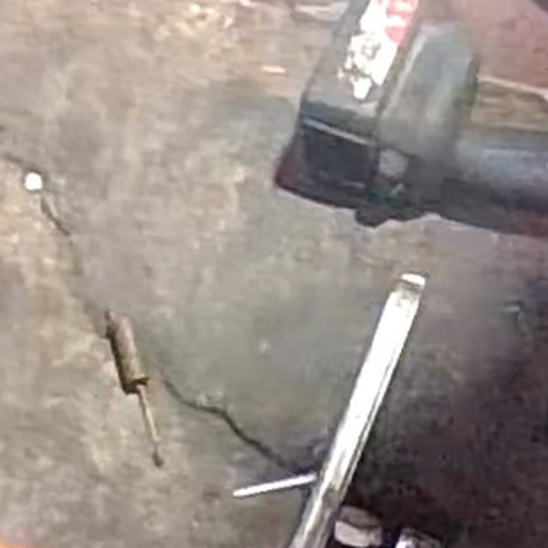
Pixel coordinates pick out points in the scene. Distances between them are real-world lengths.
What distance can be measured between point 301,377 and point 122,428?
0.10m

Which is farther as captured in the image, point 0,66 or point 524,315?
point 0,66

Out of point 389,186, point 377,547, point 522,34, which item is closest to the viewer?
point 377,547

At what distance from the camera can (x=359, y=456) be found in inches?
24.68

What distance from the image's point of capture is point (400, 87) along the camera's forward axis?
0.64 meters

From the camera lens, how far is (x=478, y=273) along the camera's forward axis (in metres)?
0.67

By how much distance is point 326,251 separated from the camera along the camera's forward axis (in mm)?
686

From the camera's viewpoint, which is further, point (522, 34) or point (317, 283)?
point (522, 34)

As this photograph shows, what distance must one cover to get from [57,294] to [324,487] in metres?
0.20

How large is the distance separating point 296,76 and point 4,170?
7.54 inches

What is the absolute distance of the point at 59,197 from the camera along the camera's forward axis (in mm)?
751

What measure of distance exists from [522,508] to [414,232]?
0.559 feet

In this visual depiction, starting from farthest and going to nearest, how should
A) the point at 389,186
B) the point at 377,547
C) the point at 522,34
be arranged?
the point at 522,34 → the point at 389,186 → the point at 377,547

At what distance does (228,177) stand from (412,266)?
126 mm

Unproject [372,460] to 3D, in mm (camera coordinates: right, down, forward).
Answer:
(52, 98, 633)

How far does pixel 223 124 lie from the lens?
746 mm

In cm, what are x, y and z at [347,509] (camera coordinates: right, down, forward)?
(3.8, 12.1, 61.5)

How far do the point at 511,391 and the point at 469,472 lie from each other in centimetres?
5.1

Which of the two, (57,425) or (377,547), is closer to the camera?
(377,547)

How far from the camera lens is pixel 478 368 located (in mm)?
648

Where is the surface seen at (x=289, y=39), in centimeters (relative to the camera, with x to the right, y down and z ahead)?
(1.0, -14.6, 76.9)

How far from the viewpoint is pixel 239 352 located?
666 millimetres

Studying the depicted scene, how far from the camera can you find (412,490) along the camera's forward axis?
2.054 feet
